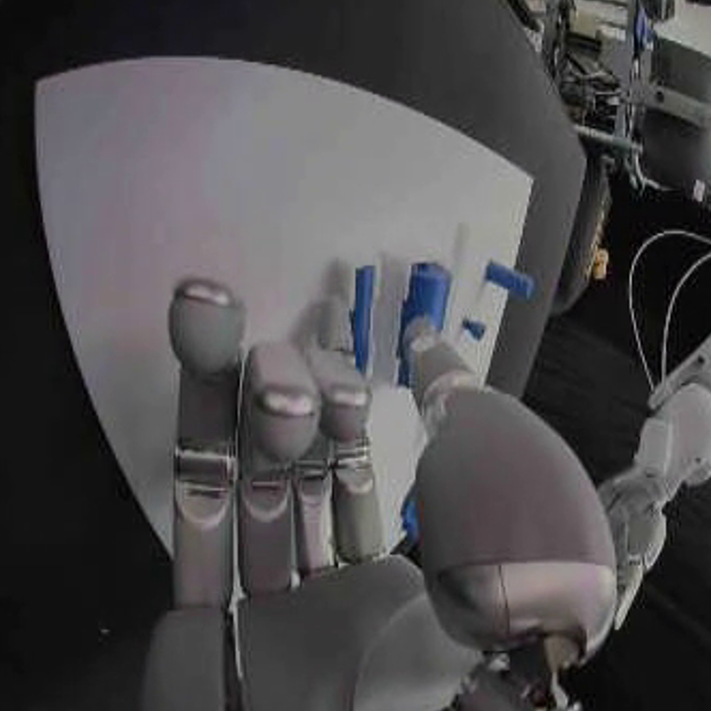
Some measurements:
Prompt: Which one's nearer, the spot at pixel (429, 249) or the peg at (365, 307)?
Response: The peg at (365, 307)

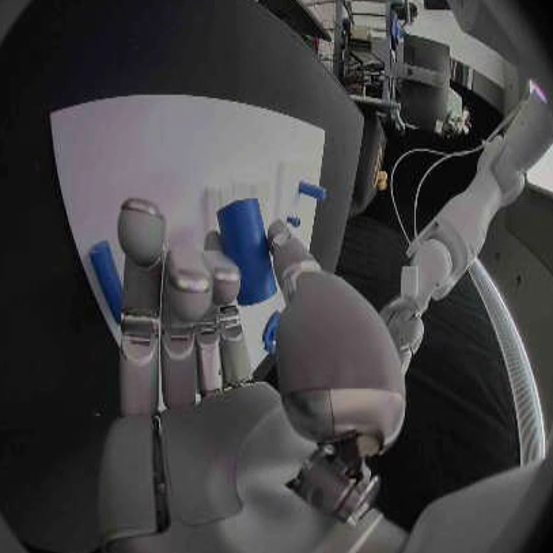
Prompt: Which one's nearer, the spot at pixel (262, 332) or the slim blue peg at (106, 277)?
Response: The slim blue peg at (106, 277)

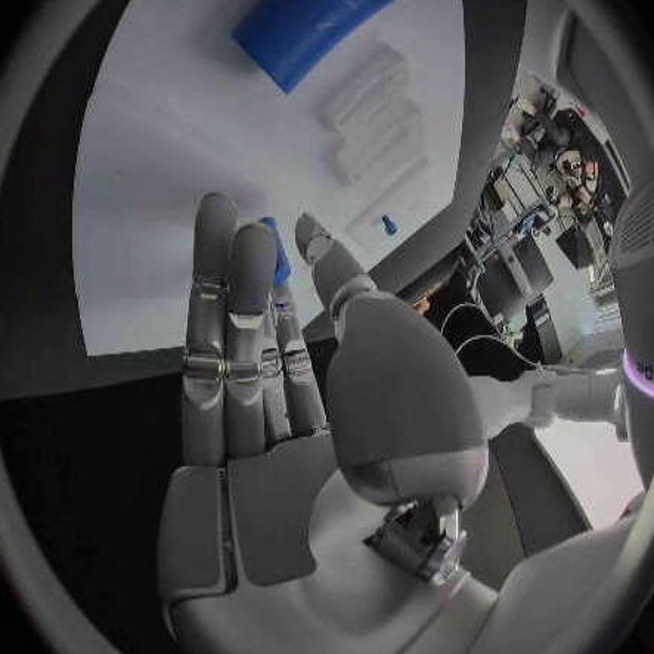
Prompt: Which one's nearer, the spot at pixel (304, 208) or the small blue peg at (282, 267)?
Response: The small blue peg at (282, 267)

